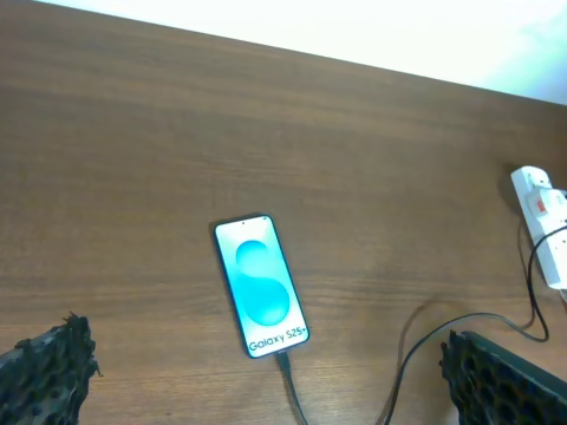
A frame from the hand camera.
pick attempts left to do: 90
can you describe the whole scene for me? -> a phone with a light blue screen lies on a brown wooden surface, with a dark cable plugged into its bottom end. a white power strip with a plug and cables sits at the right edge, and two black textured gripper fingers poke in from the lower corners. past the far edge of the wood there's a bright, pale area.
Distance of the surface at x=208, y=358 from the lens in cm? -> 40.2 cm
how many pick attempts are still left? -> 90 pick attempts
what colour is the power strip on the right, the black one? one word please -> white
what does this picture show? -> a galaxy s25+ phone plugged into a cable on a brown wooden surface, with a white power strip off to the right and black gripper fingers at the lower corners.
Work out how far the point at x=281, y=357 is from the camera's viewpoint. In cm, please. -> 42.7 cm
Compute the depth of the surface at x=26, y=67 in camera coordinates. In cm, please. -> 46.7 cm
